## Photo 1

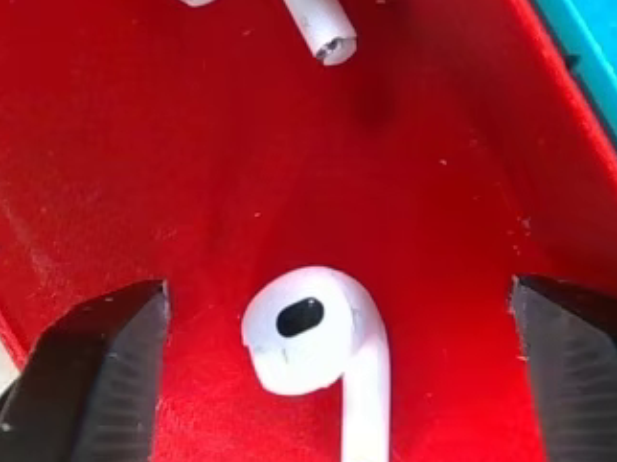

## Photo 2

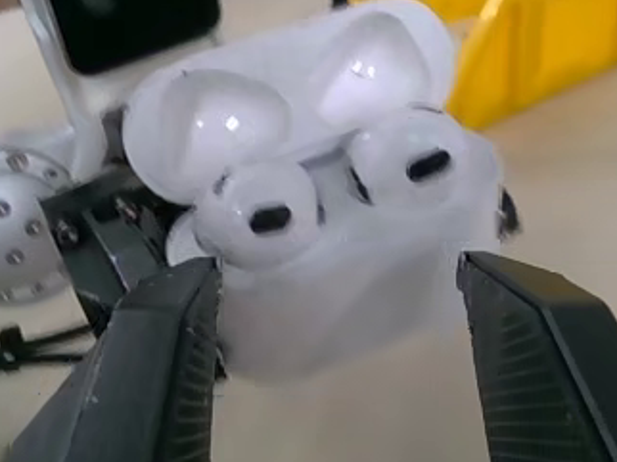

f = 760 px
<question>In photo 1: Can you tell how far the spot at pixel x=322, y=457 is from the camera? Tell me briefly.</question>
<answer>Roughly 114 mm from the viewpoint.</answer>
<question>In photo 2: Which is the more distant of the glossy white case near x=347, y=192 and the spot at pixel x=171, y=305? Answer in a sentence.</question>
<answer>I'd go with the glossy white case near x=347, y=192.</answer>
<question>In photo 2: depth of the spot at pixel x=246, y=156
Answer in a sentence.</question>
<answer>I'd estimate 127 mm.</answer>
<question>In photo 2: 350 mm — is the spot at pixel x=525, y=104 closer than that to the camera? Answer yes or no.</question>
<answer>No.</answer>
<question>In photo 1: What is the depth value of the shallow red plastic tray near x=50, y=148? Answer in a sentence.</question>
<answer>Its depth is about 113 mm.</answer>
